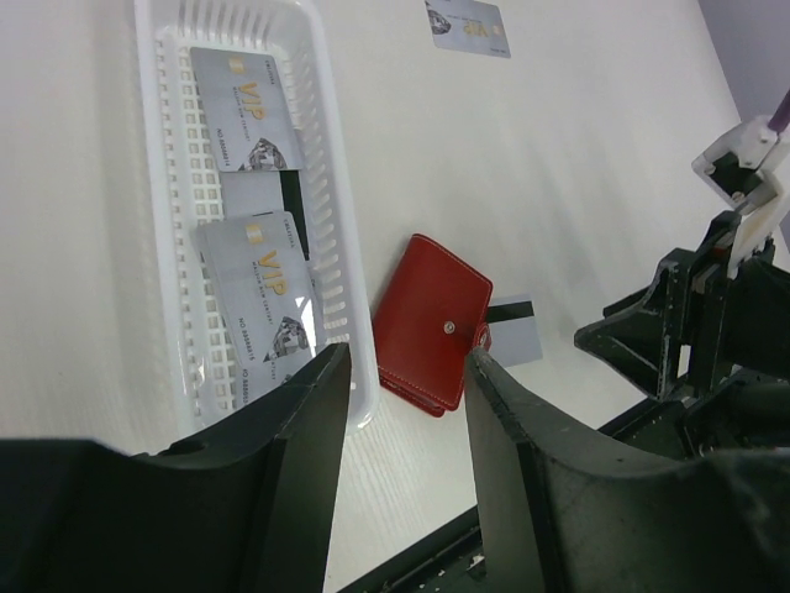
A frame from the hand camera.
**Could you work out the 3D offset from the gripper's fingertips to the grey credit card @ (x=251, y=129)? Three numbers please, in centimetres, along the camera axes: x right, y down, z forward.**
[-9.4, -12.4, 15.0]

